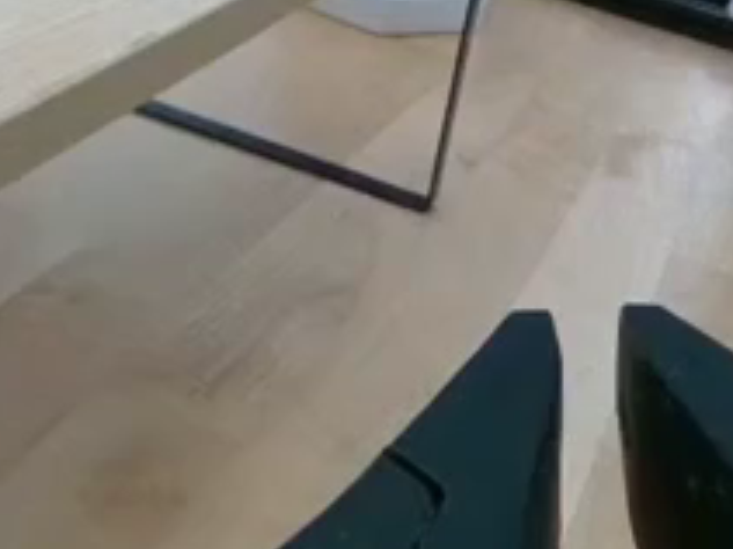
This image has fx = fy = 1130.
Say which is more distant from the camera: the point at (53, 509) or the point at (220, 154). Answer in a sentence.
I'd go with the point at (220, 154).

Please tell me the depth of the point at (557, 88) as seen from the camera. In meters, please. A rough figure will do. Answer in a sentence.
Its depth is about 0.59 meters.

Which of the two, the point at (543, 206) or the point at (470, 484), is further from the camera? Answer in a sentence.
The point at (543, 206), it's more distant.

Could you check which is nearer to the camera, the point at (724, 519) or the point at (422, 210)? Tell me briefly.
Closer: the point at (724, 519)

